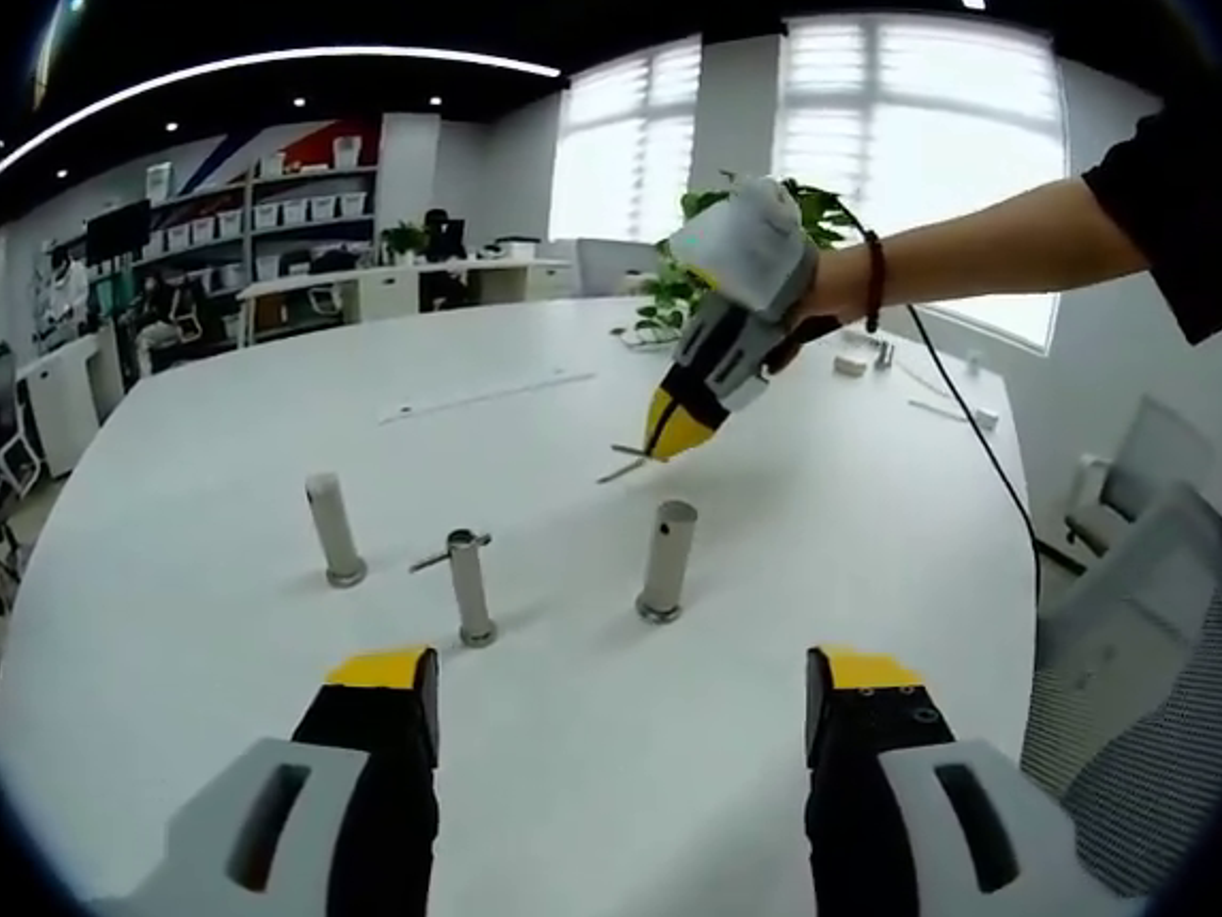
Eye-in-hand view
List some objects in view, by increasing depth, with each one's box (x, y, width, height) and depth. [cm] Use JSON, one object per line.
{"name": "white cylindrical post", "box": [636, 501, 61, 122], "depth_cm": 20.4}
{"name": "white cylindrical post", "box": [305, 473, 62, 113], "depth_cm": 22.1}
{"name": "green potted plant", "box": [633, 171, 226, 172], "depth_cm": 79.8}
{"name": "white storage bin", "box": [356, 271, 64, 51], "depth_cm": 253.4}
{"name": "green potted plant", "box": [382, 222, 47, 42], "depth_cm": 284.6}
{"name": "white storage bin", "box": [254, 203, 25, 27], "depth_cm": 320.5}
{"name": "white storage bin", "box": [282, 198, 25, 28], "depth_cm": 343.5}
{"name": "white storage bin", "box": [333, 136, 30, 35], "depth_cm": 355.8}
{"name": "white storage bin", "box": [339, 192, 28, 26], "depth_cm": 386.6}

